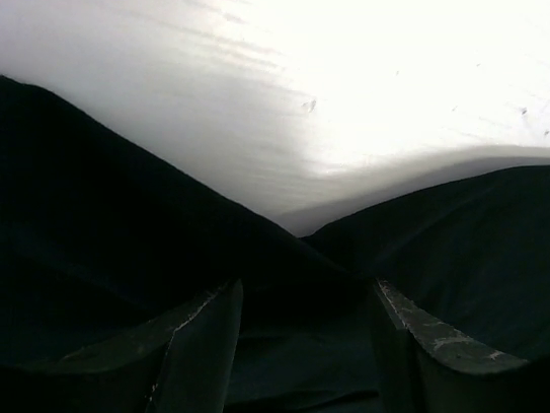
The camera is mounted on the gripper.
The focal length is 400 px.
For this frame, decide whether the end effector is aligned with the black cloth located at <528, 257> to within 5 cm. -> No.
